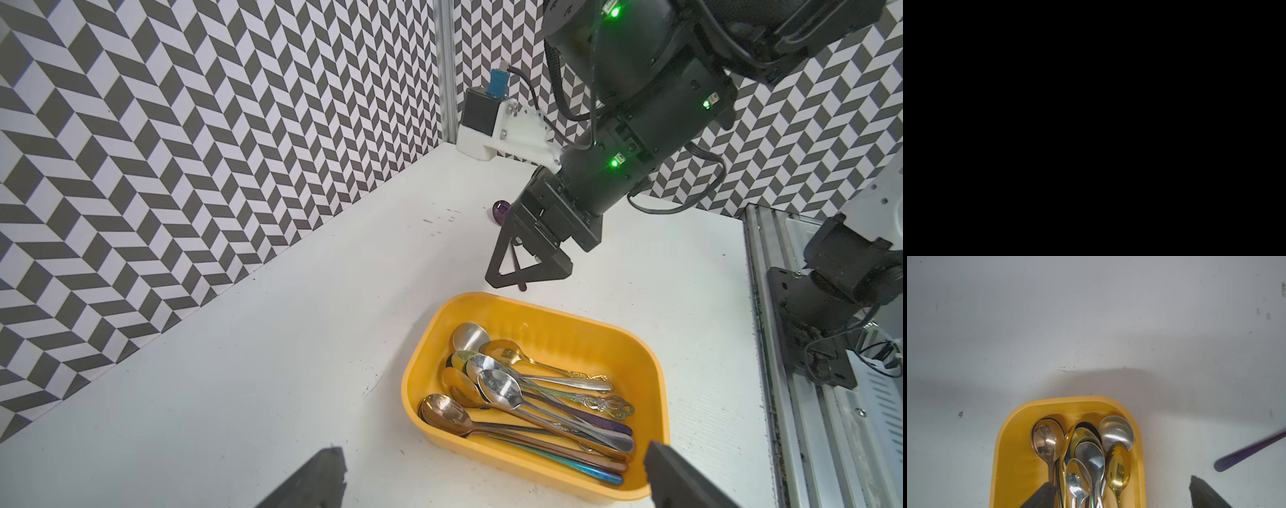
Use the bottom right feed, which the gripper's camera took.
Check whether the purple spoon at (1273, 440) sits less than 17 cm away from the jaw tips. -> No
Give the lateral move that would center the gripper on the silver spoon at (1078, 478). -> Left: 3.9 cm
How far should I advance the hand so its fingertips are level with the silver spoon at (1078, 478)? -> Around 6.4 cm
